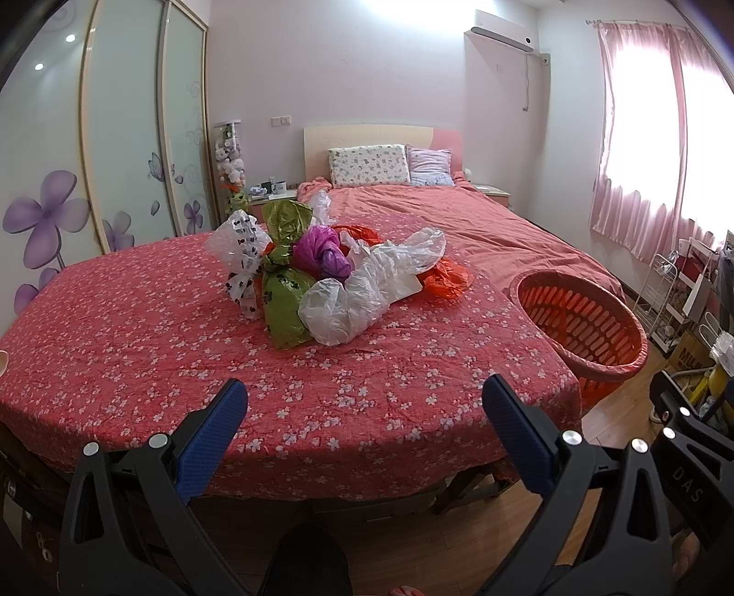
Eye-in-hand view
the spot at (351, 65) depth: 6 ft
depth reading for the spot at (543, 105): 7 ft
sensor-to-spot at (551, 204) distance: 8 ft
